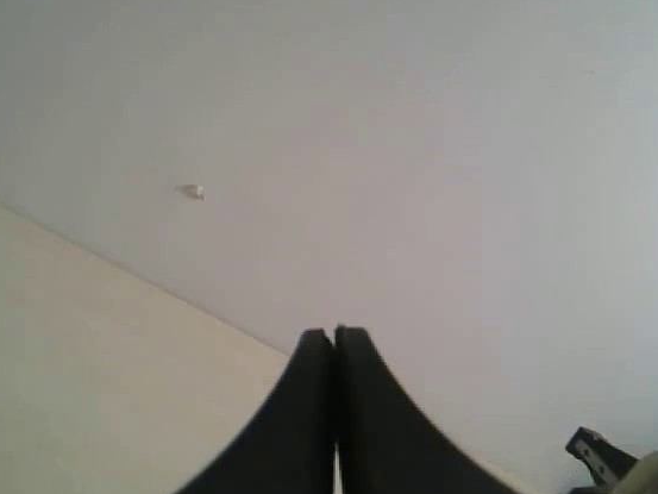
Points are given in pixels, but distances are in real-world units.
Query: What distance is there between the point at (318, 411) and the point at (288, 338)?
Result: Around 0.644 meters, point to point.
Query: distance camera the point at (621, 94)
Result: The depth is 0.699 meters.
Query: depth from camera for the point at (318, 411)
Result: About 0.087 meters.
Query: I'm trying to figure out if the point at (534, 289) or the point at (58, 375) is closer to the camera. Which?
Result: The point at (58, 375).
